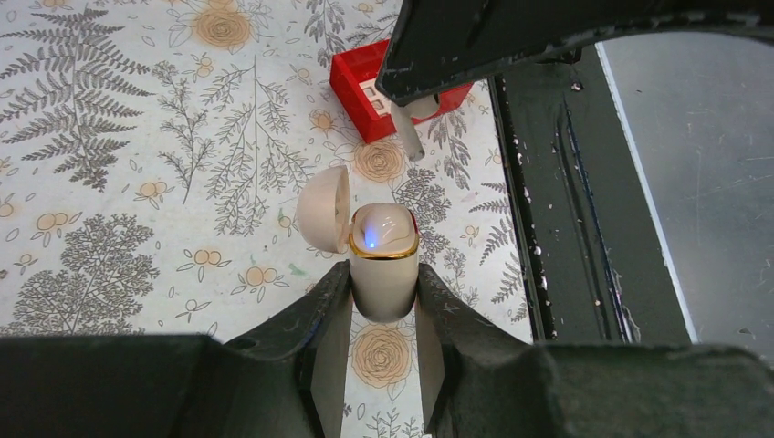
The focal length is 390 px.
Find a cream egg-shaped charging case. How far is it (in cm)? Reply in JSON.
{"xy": [380, 233], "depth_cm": 11.8}
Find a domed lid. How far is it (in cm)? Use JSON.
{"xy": [323, 198], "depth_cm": 11.5}
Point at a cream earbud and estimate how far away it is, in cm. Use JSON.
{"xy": [423, 107], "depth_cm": 14.3}
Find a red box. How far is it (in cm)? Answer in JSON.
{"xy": [356, 66], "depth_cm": 31.4}
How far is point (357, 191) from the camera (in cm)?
29.7
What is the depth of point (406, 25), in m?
0.124
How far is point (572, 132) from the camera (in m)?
0.361
